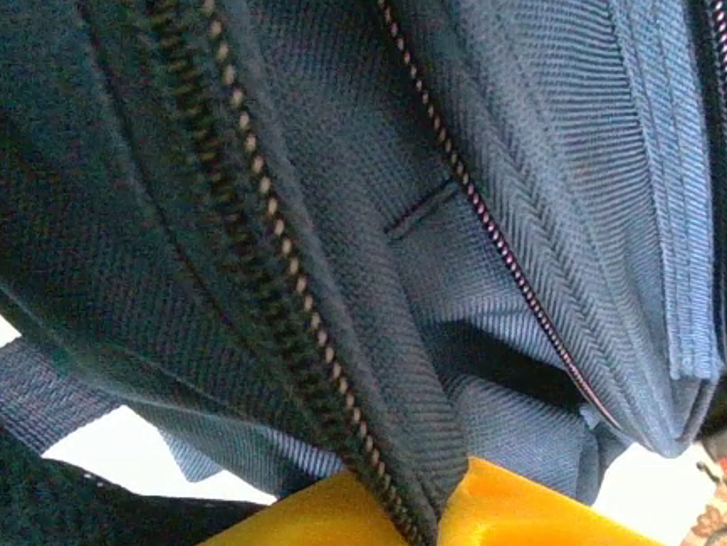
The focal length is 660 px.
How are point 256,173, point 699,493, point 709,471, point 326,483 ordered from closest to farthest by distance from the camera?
point 256,173 < point 326,483 < point 709,471 < point 699,493

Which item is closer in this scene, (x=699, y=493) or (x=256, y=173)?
(x=256, y=173)

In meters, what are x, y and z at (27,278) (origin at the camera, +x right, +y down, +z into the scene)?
(-0.037, 0.000, 0.075)

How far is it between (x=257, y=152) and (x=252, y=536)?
0.041 meters

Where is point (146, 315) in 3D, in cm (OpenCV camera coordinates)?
(-2.4, 0.5, 7.5)

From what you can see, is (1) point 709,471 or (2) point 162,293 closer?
(2) point 162,293

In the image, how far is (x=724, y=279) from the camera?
0.123 meters

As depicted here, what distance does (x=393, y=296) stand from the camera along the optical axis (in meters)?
0.072

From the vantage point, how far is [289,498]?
7.9 cm

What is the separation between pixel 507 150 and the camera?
3.21 inches

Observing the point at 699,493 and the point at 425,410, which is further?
the point at 699,493

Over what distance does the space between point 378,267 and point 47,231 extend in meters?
0.036

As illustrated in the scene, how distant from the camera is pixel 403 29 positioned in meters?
0.072

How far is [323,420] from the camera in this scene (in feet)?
0.226

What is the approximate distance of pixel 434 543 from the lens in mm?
68

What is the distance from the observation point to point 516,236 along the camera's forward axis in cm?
8.9

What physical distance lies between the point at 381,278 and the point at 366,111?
2.0 centimetres

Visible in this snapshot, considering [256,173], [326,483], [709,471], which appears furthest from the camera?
[709,471]

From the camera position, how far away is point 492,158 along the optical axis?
0.082 metres

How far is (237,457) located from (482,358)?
4.0cm

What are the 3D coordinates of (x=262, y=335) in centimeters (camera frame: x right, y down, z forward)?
(-1.0, 0.6, 6.5)

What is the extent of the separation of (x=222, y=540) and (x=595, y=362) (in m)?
0.067

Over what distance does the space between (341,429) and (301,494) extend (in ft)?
0.052
